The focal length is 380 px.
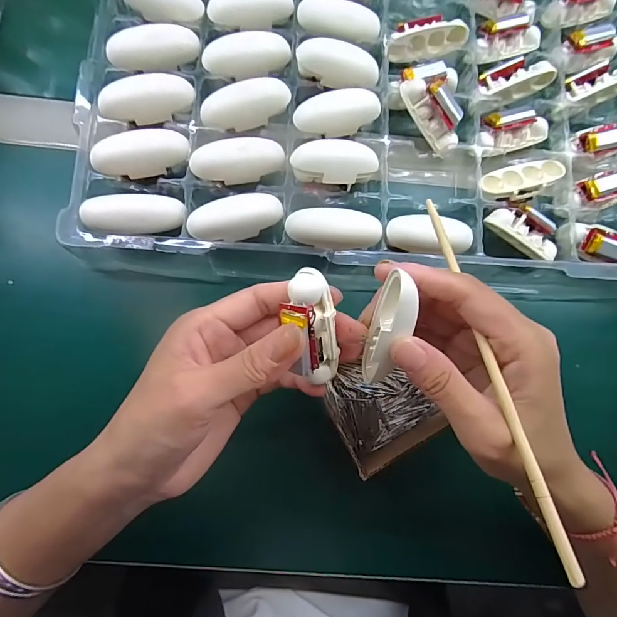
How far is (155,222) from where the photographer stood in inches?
10.52

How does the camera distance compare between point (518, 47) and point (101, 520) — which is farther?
point (518, 47)

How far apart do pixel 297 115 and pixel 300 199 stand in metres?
0.063

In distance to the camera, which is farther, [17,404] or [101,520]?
[17,404]

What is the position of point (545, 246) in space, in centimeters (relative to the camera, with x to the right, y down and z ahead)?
(18.1, -4.7, 29.5)

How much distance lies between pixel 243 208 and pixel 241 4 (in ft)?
0.541

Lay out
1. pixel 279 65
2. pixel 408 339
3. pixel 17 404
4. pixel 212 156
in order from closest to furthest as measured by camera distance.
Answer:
1. pixel 408 339
2. pixel 212 156
3. pixel 279 65
4. pixel 17 404

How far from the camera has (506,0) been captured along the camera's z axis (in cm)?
33.3

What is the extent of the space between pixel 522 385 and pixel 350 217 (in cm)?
15.5

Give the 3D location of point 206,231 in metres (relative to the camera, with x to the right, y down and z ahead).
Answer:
(-0.071, -0.054, 0.269)

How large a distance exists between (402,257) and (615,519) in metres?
0.189

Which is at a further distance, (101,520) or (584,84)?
(584,84)

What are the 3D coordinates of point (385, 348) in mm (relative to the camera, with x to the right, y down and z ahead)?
(37, 19, 184)

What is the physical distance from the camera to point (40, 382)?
0.390 m

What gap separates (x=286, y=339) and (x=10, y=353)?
0.329 m

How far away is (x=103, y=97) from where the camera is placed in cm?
27.2

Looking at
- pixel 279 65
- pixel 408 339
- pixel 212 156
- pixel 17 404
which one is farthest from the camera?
pixel 17 404

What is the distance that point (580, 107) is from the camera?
0.313 meters

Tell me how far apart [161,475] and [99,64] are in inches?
11.41

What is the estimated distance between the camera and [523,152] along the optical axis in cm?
30.5

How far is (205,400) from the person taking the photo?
171 mm

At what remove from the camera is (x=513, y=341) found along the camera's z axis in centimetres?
17.8

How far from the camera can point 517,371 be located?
0.177 m
